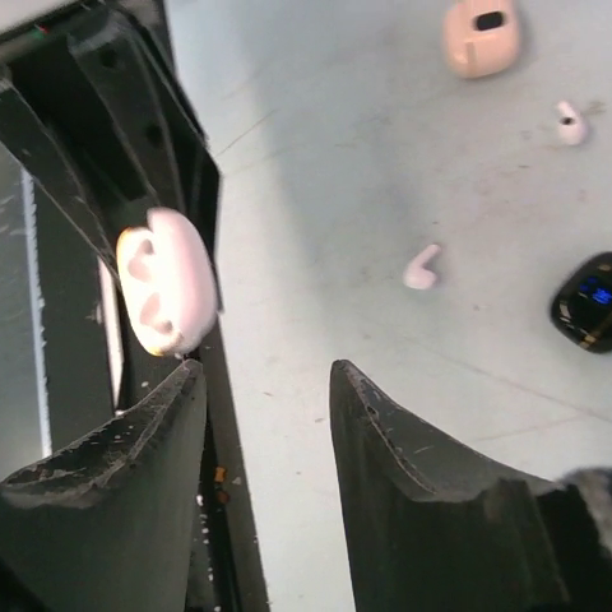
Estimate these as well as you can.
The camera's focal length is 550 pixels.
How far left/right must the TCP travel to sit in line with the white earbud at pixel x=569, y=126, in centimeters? 17.8 centimeters right
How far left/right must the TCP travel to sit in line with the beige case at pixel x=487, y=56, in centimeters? 13.7 centimeters right
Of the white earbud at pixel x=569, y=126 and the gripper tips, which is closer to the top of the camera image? the white earbud at pixel x=569, y=126
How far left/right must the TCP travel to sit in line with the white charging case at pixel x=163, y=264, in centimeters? 4.0 centimeters left
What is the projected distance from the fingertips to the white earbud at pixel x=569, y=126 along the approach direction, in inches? about 8.1 inches
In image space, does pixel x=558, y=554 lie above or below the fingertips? below
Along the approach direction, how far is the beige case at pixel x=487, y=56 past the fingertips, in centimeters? about 25.5 centimeters
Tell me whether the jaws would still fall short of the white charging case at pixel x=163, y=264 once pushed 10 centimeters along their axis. no
